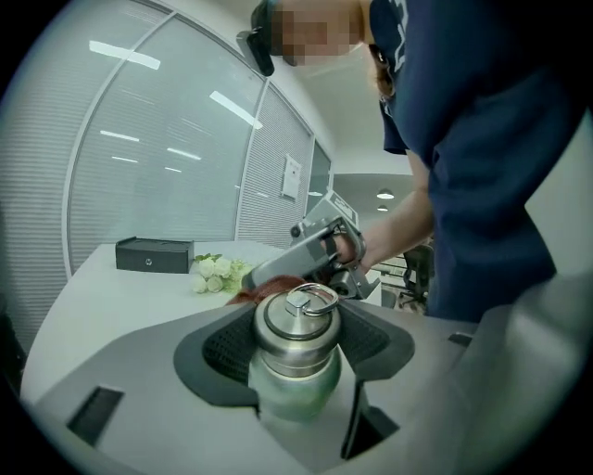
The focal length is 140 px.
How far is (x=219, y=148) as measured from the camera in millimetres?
817

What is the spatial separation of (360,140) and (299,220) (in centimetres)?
225.5

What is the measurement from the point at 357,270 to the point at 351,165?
2.95m

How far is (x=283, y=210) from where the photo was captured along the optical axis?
5.043ft

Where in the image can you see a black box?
(155, 253)

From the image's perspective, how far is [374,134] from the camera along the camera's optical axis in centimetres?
228.2

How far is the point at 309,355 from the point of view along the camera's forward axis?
6.1 centimetres

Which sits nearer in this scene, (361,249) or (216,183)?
(361,249)

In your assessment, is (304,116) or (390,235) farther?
(304,116)

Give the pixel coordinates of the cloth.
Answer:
[264, 290]

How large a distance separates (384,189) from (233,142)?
3070mm

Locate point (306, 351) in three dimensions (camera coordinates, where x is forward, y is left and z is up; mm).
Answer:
(60, -6, -60)

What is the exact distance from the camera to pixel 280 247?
1.58m

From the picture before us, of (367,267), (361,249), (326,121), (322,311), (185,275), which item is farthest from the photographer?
(326,121)

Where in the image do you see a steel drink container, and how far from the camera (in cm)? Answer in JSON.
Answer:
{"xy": [295, 348], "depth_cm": 6.1}

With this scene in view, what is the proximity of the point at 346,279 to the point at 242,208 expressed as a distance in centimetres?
107.4

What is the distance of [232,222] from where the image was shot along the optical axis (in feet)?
3.35

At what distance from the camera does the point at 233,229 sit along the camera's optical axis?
1046 millimetres

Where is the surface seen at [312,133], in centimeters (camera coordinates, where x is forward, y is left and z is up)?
(178.7, -25.7, 150.3)

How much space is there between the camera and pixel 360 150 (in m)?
2.43
